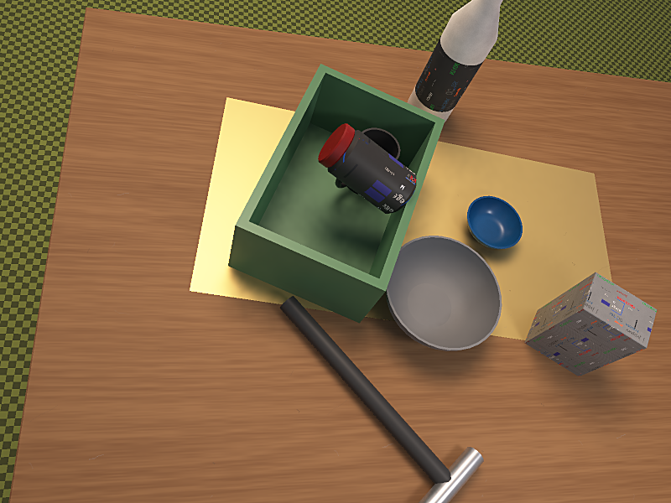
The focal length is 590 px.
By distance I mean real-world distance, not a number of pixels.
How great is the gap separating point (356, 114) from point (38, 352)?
548 mm

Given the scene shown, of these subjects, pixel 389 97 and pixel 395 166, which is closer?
pixel 395 166

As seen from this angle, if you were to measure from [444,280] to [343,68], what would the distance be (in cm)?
42.0

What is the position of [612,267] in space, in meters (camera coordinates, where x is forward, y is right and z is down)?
(0.980, 0.459, 0.026)

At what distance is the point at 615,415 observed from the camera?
861mm

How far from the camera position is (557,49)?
2.357m

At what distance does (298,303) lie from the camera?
79.6cm

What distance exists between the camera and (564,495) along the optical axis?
2.592ft

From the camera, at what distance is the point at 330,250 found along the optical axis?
34.09 inches

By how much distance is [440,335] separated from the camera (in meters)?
0.841

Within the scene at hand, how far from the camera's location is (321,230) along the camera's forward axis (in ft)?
2.878

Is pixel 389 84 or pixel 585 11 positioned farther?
pixel 585 11

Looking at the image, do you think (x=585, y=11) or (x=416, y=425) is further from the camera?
(x=585, y=11)

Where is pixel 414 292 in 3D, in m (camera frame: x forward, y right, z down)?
(0.866, 0.116, 0.061)

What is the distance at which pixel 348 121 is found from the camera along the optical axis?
92.5cm

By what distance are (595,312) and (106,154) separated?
701 mm

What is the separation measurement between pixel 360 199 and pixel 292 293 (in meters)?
0.193
